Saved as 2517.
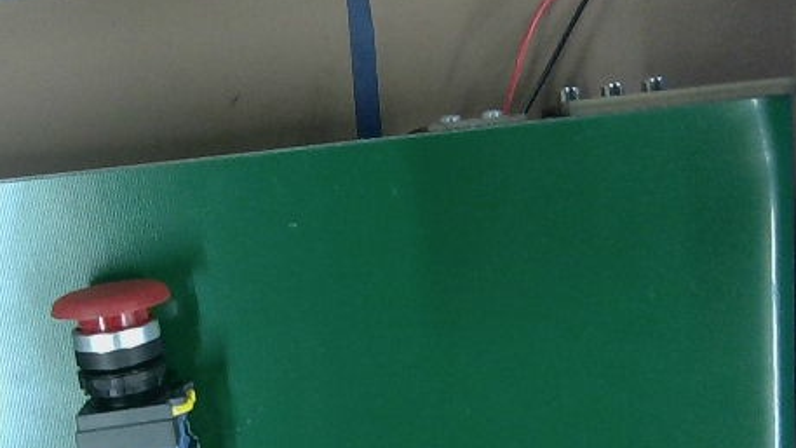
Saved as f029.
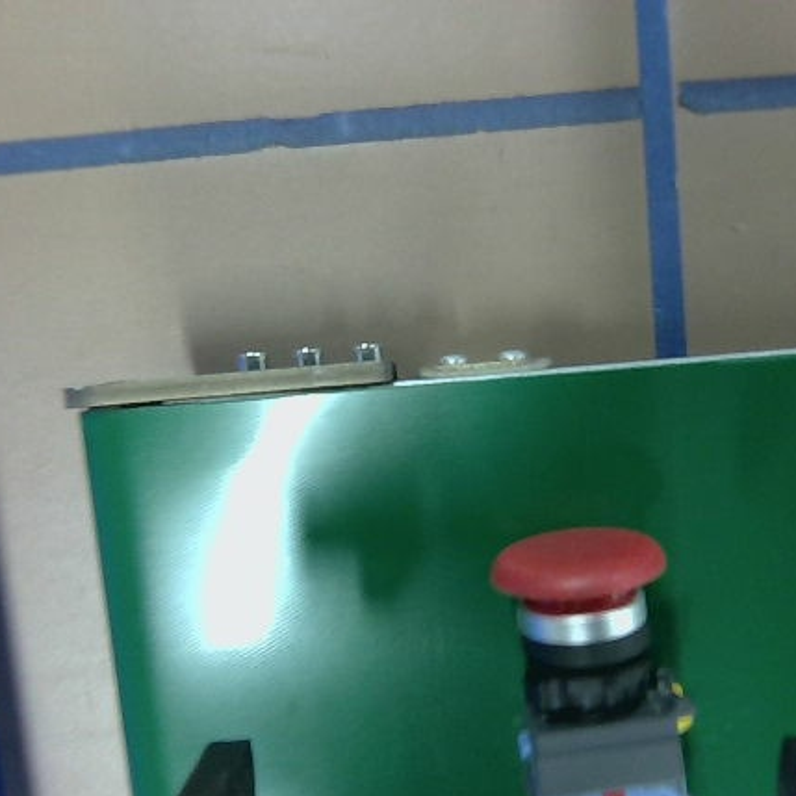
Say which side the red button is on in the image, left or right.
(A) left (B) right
B
